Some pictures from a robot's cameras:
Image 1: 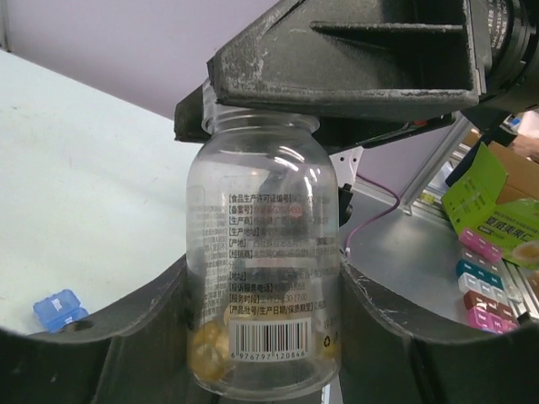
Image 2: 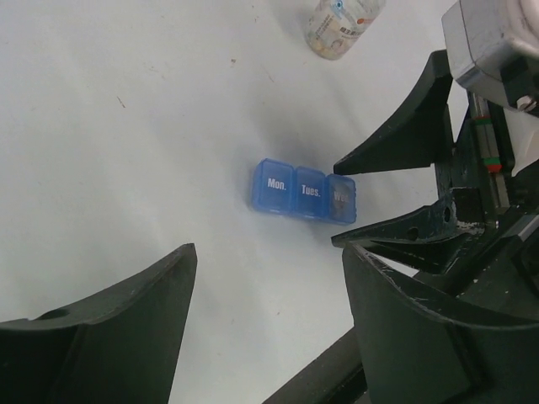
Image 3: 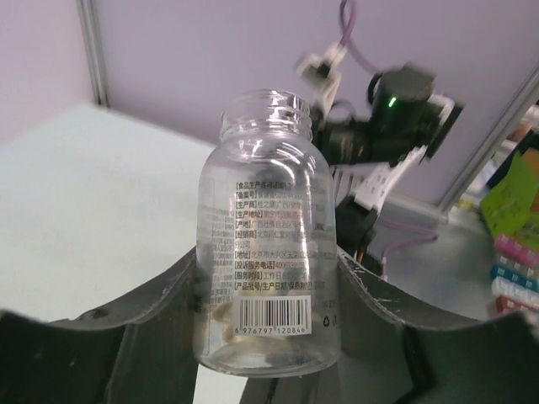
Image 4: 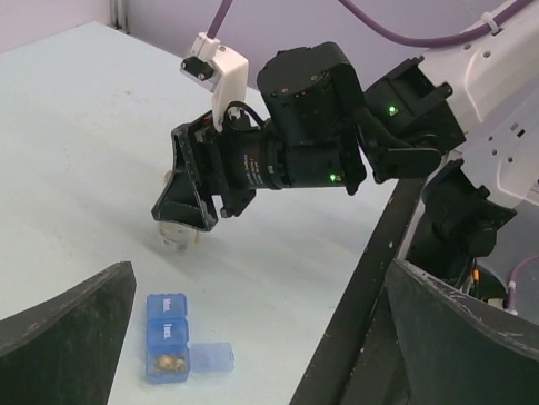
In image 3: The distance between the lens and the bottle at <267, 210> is 10.5 cm.
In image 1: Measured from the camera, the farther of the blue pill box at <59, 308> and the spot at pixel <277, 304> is the blue pill box at <59, 308>.
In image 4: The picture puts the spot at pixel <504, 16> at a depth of 33.5 cm.
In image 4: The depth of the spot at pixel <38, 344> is 8.4 cm.
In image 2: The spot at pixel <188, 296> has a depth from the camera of 13.9 cm.
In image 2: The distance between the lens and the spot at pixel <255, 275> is 24.0 cm.
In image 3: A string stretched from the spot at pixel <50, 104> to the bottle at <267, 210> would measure 93.9 cm.
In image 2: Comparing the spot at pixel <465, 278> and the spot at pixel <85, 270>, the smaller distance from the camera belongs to the spot at pixel <85, 270>.
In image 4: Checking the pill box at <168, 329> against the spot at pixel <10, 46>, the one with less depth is the pill box at <168, 329>.
